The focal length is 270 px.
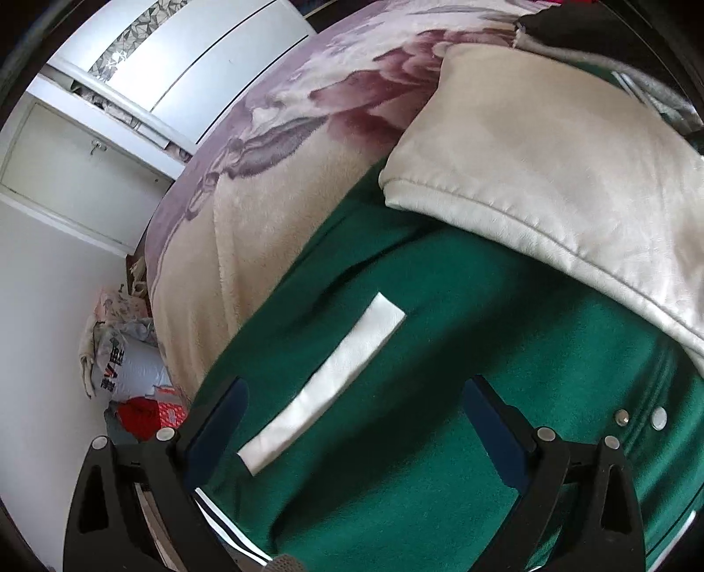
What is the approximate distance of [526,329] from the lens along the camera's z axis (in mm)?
119

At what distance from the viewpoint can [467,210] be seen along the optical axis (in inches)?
5.10

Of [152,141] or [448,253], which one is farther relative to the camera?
[152,141]

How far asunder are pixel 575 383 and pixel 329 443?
14.1 centimetres

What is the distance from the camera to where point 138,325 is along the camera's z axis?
2.627 feet

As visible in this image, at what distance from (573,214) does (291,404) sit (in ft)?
0.661

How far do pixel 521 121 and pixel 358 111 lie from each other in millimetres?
190

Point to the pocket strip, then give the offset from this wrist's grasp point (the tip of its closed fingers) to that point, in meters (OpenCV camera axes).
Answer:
[325,387], offset (-0.016, 0.019, 0.024)

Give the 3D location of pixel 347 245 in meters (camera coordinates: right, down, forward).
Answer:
(-0.004, -0.033, 0.171)

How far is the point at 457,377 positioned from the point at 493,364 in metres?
0.020

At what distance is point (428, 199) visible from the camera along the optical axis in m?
0.140

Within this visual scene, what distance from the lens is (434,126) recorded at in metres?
0.153

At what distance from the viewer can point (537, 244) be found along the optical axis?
0.371 feet

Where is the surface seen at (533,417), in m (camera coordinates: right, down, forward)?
(0.091, 0.061, 0.104)

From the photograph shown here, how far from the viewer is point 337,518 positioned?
0.118 m

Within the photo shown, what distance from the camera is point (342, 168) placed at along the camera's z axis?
0.758ft

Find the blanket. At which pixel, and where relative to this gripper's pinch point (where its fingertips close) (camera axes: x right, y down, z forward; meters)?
[264,198], offset (-0.100, -0.145, 0.145)

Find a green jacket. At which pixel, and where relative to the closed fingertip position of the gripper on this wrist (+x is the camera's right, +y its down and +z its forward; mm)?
[440,396], offset (45, 17, -3)

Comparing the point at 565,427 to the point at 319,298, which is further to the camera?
the point at 319,298
